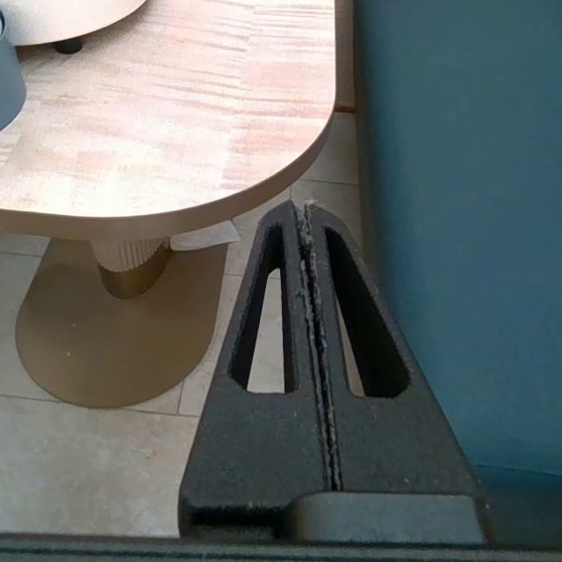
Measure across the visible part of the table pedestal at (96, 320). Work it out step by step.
Actual size: about 38.3 cm
Edges: (19, 313), (212, 331)
Apparent size = sqrt((212 - 19)^2 + (331 - 313)^2) = 194 px
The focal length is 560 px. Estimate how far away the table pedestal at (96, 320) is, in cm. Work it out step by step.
Distance = focal length * actual size / apparent size = 560 * 38.3 / 194 = 110.6 cm
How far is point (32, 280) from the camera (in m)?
1.162
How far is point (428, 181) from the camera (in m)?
0.762
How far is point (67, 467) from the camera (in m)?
0.925
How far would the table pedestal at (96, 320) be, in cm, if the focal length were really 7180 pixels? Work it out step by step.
Distance = focal length * actual size / apparent size = 7180 * 38.3 / 194 = 1417.5 cm
